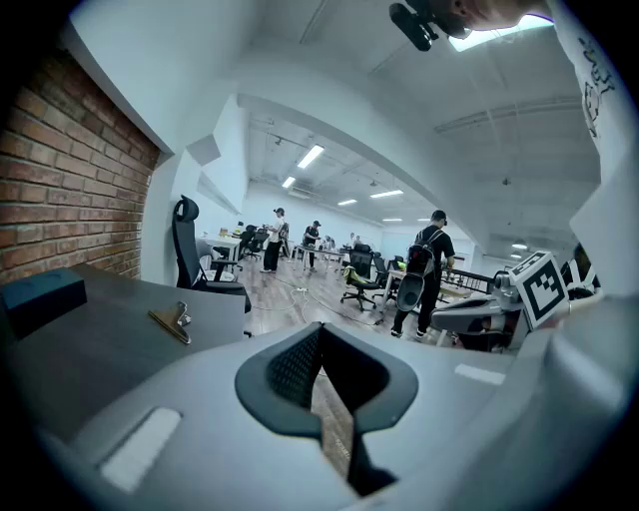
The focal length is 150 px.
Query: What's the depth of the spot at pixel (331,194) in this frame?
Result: 5.144 m
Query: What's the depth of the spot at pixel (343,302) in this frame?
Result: 2.611 m
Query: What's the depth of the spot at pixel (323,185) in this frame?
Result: 4.982 m
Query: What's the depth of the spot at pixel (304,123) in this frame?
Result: 1.180 m
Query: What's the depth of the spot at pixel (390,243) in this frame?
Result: 5.229 m
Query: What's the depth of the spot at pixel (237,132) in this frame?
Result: 1.875 m
